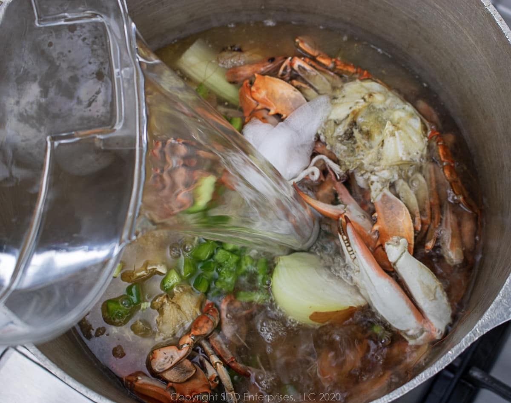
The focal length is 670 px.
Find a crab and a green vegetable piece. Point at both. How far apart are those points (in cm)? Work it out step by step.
Crab: at (371, 145), depth ≈ 49.5 cm
Green vegetable piece: at (207, 70), depth ≈ 54.3 cm
Gap across the image ≈ 14.0 cm
Depth gap = 54.3 − 49.5 = 4.8 cm
Distance = √(gap across the image² + depth gap²) = √(14.0² + 4.8²) = 14.8 cm
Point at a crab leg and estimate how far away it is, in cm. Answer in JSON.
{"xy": [383, 289], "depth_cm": 44.3}
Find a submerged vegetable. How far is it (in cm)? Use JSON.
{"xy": [310, 288], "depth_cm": 46.3}
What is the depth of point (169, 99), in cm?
38.5
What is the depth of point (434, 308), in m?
0.448
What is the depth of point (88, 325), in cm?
47.3
